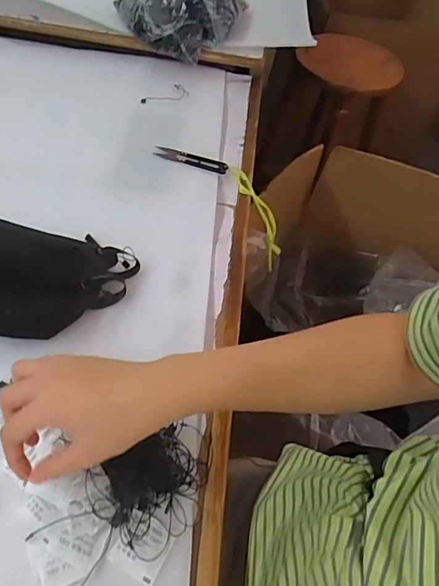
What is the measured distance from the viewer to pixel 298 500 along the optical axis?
44.0 cm

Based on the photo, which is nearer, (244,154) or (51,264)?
(51,264)

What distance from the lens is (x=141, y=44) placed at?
0.772m

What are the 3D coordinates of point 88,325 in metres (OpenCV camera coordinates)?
(-0.135, 0.031, 0.483)

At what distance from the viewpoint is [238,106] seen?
771 millimetres

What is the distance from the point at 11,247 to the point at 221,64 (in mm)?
533

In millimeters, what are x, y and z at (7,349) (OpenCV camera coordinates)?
(-208, 54, 454)

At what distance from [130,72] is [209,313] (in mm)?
474

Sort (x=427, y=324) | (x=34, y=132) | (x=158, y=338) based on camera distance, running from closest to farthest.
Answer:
(x=427, y=324) < (x=158, y=338) < (x=34, y=132)

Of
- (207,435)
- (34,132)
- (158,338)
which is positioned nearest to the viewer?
(207,435)

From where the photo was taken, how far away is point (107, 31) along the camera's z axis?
2.560ft

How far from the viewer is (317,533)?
38.4 centimetres

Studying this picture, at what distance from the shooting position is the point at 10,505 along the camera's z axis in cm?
38.2

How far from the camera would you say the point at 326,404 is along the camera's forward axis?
0.397 metres

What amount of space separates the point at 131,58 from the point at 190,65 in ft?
0.346

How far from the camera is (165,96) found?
2.424 feet

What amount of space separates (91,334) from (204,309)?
12.4cm

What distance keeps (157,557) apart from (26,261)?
289mm

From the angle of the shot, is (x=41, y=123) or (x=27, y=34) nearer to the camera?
(x=41, y=123)

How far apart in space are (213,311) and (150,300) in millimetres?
69

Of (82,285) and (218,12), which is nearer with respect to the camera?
(82,285)

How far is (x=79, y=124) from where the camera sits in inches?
27.24

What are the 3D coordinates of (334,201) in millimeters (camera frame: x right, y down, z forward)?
(251, -209, 1098)
